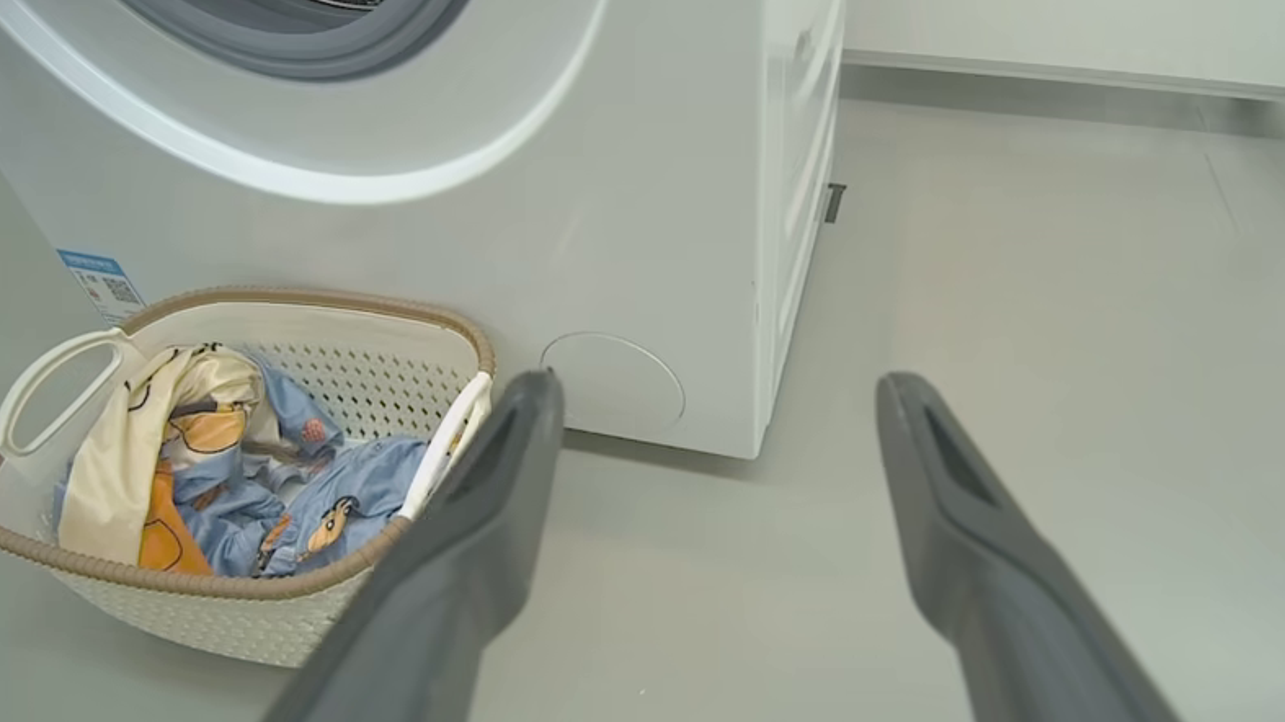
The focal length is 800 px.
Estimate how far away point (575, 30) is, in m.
0.412
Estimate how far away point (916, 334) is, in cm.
72.4
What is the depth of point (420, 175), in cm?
49.6
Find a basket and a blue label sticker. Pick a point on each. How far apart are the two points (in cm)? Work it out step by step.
Basket: pixel (386, 358), depth ~ 57.6 cm
Blue label sticker: pixel (95, 271), depth ~ 62.1 cm
Offset across the image ~ 25.9 cm
Depth offset = 62.1 - 57.6 = 4.5 cm
Total distance = sqrt(offset across the image**2 + depth offset**2) = sqrt(25.9**2 + 4.5**2) = 26.3 cm
